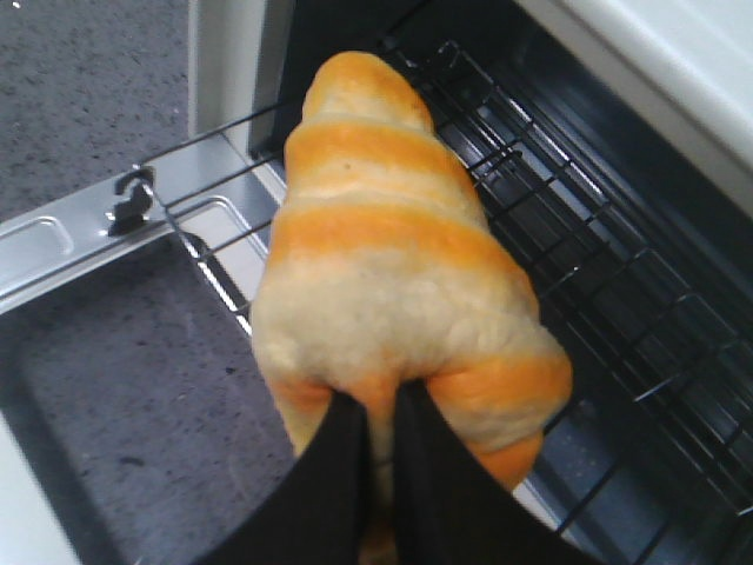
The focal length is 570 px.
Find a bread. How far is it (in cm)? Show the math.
Position in the image: (393, 277)
Opposite edges: (260, 370), (492, 237)
Size in the image = sqrt((492 - 260)^2 + (370 - 237)^2) = 267 px
Real size ≈ 5.4 cm
Depth = focal length * real size / size in the image = 570 * 5.4 / 267 = 11.5 cm
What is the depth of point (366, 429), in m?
0.10
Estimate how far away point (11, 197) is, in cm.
26.3
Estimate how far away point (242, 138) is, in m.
0.26
